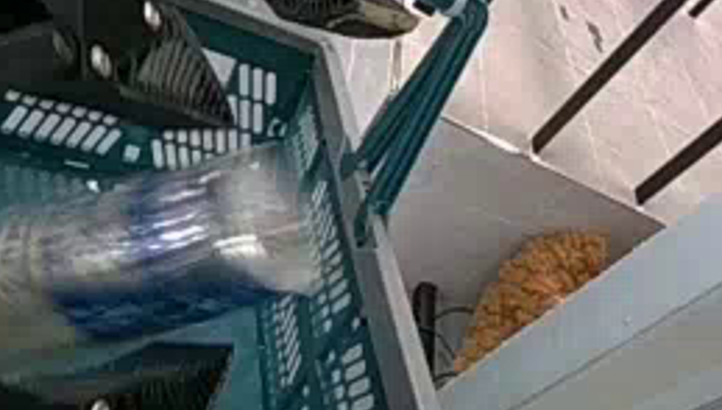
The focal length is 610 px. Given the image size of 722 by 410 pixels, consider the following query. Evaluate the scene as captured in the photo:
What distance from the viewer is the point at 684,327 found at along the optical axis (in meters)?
0.231

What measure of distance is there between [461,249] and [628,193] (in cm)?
38.0

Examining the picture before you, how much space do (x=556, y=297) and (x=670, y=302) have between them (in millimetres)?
932

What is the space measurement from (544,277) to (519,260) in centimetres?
8.6

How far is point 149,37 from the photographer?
14.5cm

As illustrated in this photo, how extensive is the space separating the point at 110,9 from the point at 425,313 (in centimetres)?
130.8

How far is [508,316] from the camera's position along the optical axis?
111.8cm

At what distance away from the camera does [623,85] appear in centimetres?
157.6

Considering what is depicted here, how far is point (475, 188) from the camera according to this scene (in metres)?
1.199

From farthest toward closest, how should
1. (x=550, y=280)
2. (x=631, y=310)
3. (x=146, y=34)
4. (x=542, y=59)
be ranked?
(x=542, y=59) > (x=550, y=280) > (x=631, y=310) > (x=146, y=34)

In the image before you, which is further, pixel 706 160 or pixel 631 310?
pixel 706 160

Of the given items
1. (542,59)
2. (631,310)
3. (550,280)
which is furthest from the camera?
(542,59)

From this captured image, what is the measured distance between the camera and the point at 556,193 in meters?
1.194

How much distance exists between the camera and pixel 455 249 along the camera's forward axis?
1.343m

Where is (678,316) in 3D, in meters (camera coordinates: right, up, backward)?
(0.127, -0.044, -0.227)

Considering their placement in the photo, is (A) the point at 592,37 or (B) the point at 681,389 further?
(A) the point at 592,37

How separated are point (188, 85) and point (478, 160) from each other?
102.5cm

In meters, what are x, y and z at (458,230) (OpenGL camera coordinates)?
(0.213, -0.055, -1.296)

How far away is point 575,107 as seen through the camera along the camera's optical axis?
110.8 cm

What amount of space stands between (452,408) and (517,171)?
873mm

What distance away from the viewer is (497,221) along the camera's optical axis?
1265 millimetres

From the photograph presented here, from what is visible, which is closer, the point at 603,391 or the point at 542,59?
the point at 603,391

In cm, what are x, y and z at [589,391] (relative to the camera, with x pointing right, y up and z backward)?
(11.0, -9.0, -27.7)
